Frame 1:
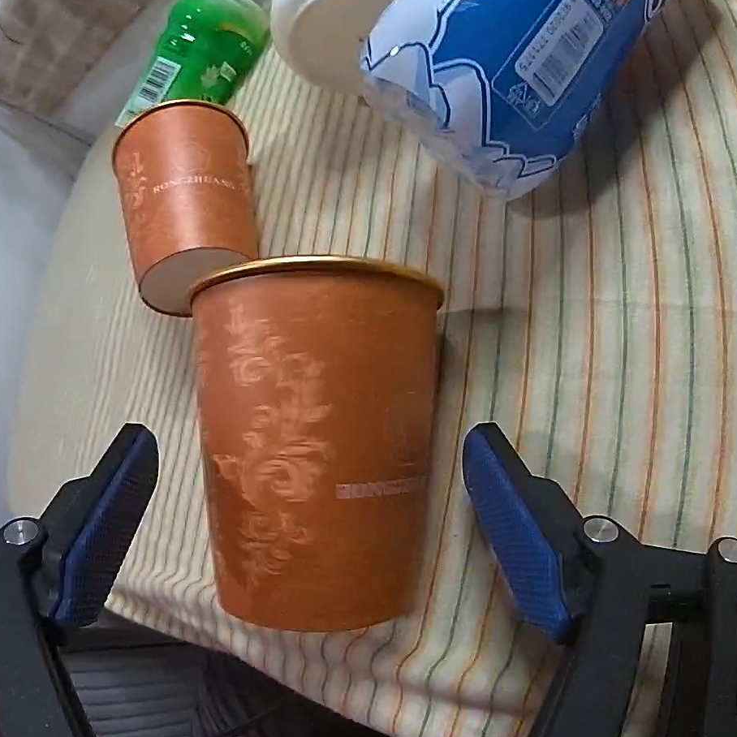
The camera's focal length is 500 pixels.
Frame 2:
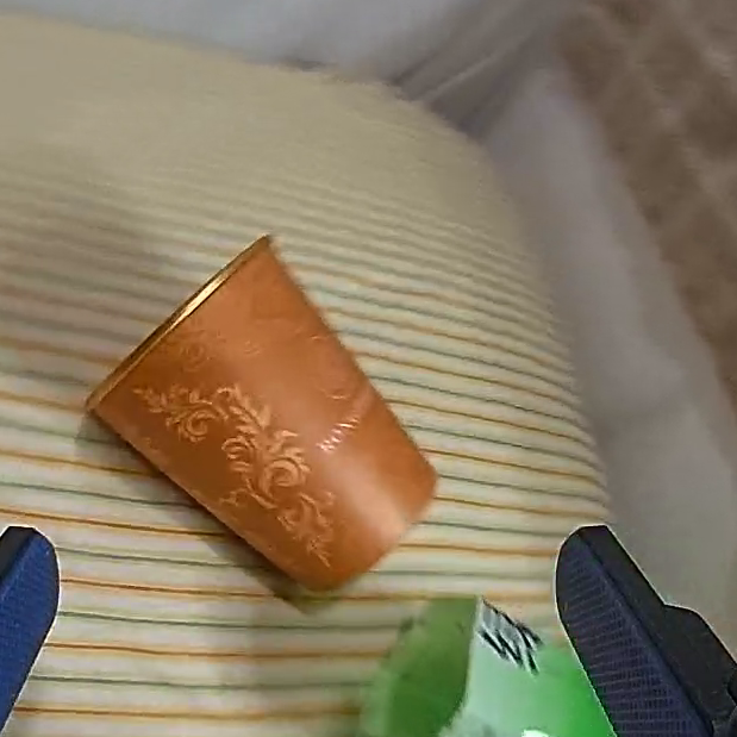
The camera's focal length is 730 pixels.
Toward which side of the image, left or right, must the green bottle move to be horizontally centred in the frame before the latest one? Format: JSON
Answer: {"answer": "right"}
